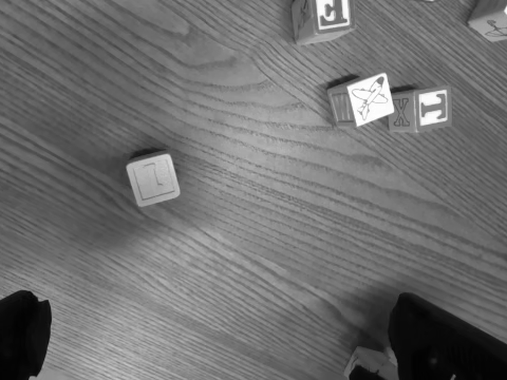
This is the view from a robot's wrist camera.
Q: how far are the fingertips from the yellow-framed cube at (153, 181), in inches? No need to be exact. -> 6 inches.
